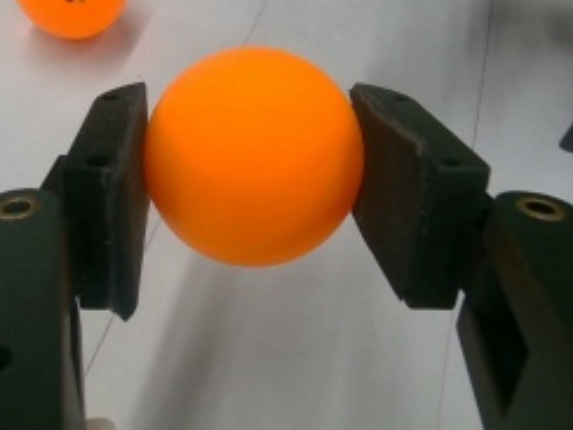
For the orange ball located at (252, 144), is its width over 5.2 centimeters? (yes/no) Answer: no
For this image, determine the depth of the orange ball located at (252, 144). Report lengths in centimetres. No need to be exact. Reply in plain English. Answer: From the viewpoint of this photo, the orange ball located at (252, 144) is 7 centimeters away.
